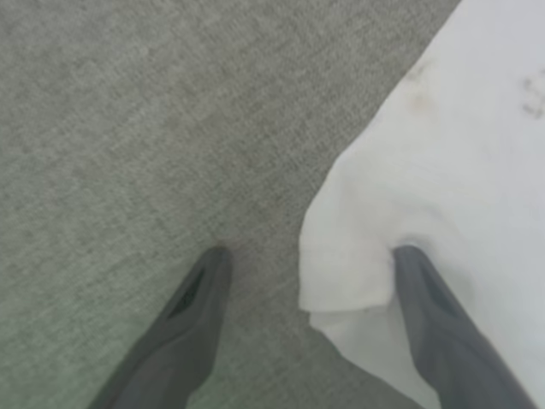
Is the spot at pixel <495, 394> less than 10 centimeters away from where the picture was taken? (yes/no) Yes.
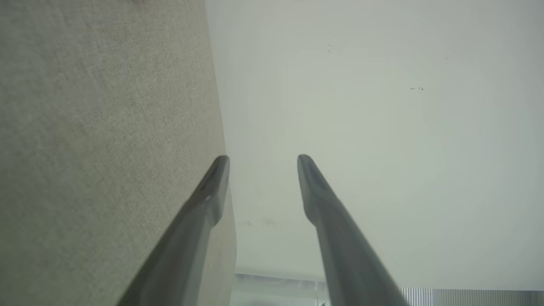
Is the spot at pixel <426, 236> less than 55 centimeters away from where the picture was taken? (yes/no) No.
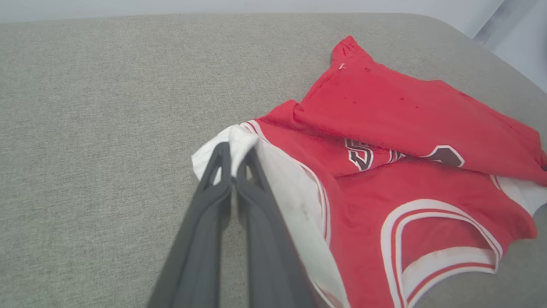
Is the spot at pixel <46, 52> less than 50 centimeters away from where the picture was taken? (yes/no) Yes.
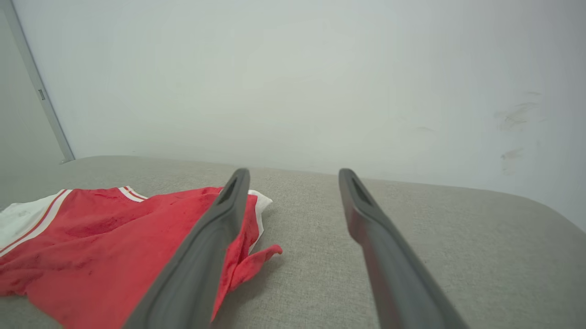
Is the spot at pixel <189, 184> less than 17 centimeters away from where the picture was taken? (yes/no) No.
